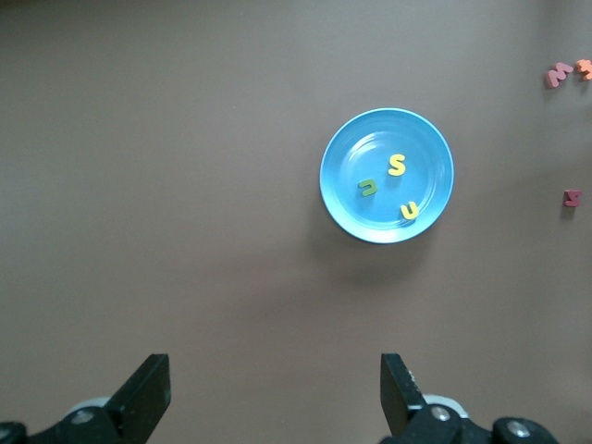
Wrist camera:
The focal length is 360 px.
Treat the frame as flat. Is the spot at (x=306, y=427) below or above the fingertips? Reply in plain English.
The spot at (x=306, y=427) appears below the fingertips in the frame.
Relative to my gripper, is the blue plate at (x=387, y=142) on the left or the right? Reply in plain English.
The blue plate at (x=387, y=142) is positioned to the gripper's right.
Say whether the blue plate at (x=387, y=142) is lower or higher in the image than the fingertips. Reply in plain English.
In the image, the blue plate at (x=387, y=142) appears higher than the fingertips.
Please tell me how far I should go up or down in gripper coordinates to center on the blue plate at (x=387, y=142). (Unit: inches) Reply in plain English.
In the gripper's own frame, the vertical correction needed to align with the blue plate at (x=387, y=142) is 6.0 in up.
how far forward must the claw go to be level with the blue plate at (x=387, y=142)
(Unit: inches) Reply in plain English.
The remaining forward travel before the fingers are even with the blue plate at (x=387, y=142) is 15.2 in.
